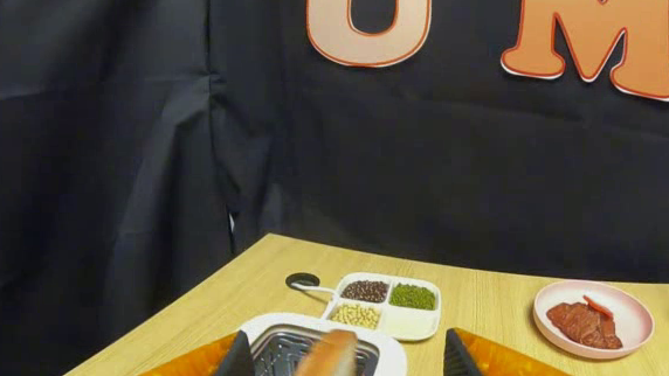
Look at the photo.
What's the distance from my viewpoint to the light wooden table @ x=640, y=371? Reply in plain English.
Roughly 337 millimeters from the viewpoint.
The dark round-headed utensil @ x=303, y=283 vs the white divided dish @ x=387, y=305: is the first one farther from the camera?
Yes.
distance from camera to the pink plate @ x=594, y=318? Reply in plain English.
It's roughly 433 millimeters from the lens.
The point at x=130, y=294 — depth? Reply in plain English.
About 807 millimeters from the camera.
